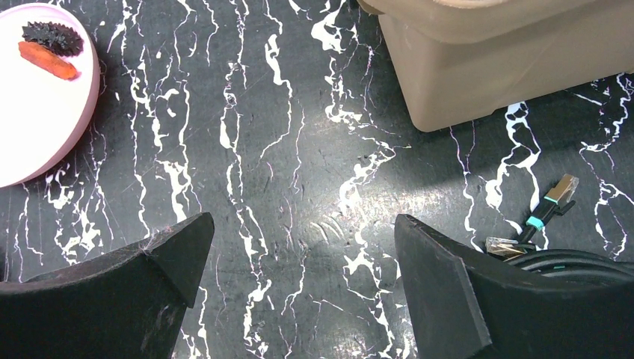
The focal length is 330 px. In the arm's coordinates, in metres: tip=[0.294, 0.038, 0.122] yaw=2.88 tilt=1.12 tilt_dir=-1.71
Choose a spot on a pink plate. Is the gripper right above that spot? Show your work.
Pink plate: at (47, 108)
Where the gripper would land: (339, 236)
Gap right in the image ≈ -0.305 m
Gap up in the image ≈ 0.138 m
Image right, in the arm's axes = (cos(yaw), sin(yaw)) = (cos(2.88), sin(2.88)) = (-0.966, 0.259)
Image up, in the arm's axes = (-sin(yaw), cos(yaw)) = (-0.259, -0.966)
Move = gap right × image right + gap up × image up = -0.305 × (-0.966, 0.259) + 0.138 × (-0.259, -0.966) = (0.259, -0.212) m
Target = tip + move = (0.294, 0.038) + (0.259, -0.212) = (0.553, -0.174) m
Distance to move = √(0.259² + (-0.212)²) = 0.335 m
Lined up (within 0.02 m)? 0.335 ≥ 0.02, so no
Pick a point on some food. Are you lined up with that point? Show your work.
Food: at (56, 37)
Where the gripper would land: (339, 236)
Gap right in the image ≈ -0.281 m
Gap up in the image ≈ 0.204 m
Image right, in the arm's axes = (cos(yaw), sin(yaw)) = (cos(2.88), sin(2.88)) = (-0.966, 0.259)
Image up, in the arm's axes = (-sin(yaw), cos(yaw)) = (-0.259, -0.966)
Move = gap right × image right + gap up × image up = -0.281 × (-0.966, 0.259) + 0.204 × (-0.259, -0.966) = (0.219, -0.270) m
Target = tip + move = (0.294, 0.038) + (0.219, -0.270) = (0.513, -0.232) m
Distance to move = √(0.219² + (-0.270)²) = 0.348 m
Lined up (within 0.02 m)? 0.348 ≥ 0.02, so no
